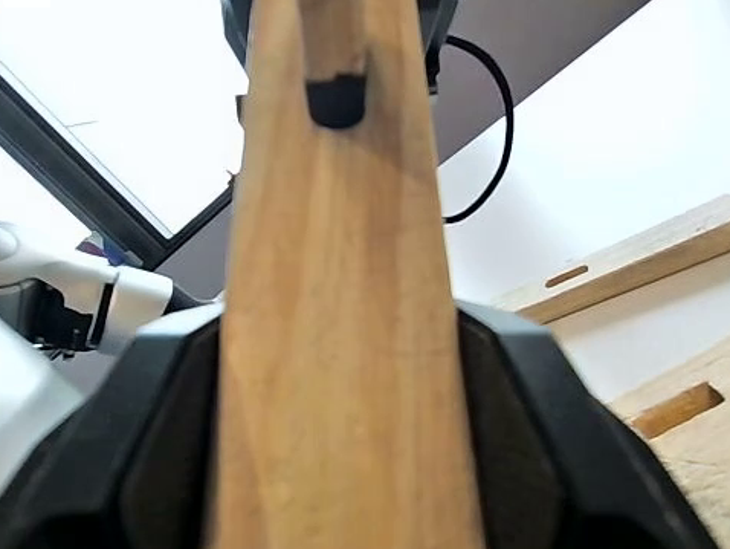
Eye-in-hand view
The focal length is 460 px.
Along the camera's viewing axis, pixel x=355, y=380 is 8 cm out.
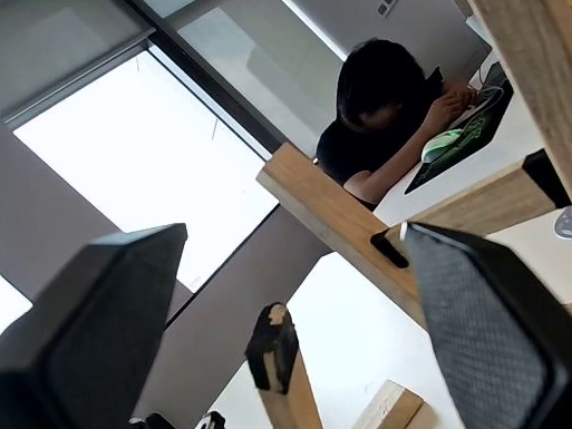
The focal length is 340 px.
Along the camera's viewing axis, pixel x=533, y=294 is 6 cm out.
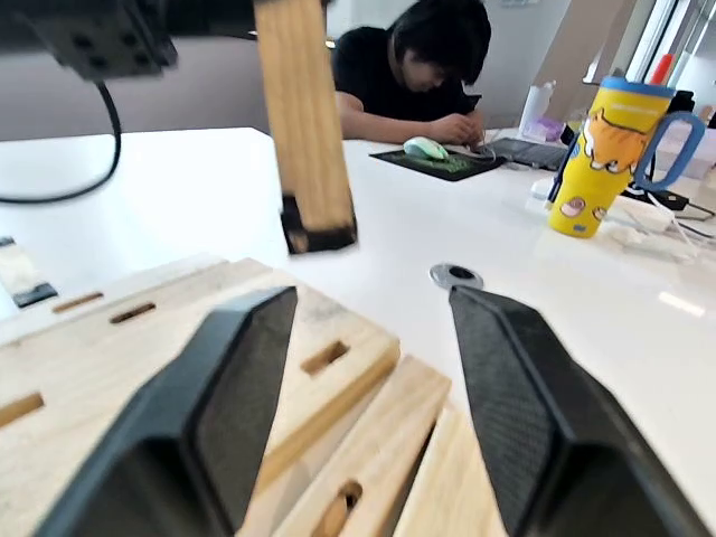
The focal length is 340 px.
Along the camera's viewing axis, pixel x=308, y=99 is 12 cm out.
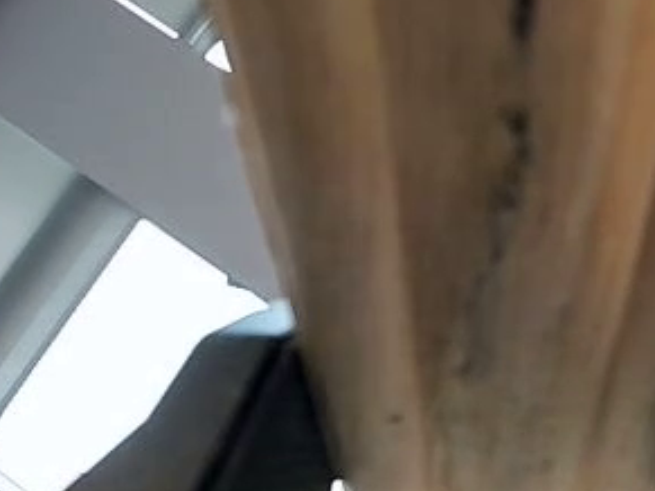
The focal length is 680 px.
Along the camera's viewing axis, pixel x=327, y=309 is 7 cm out.
